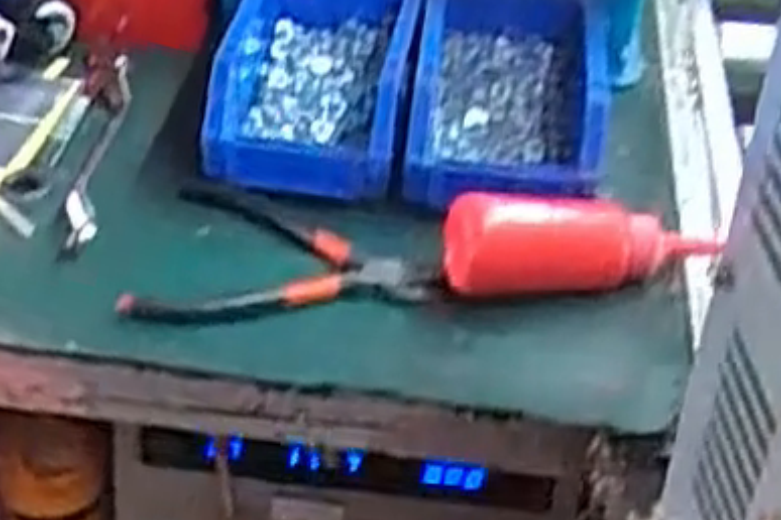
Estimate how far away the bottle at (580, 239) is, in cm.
67.2
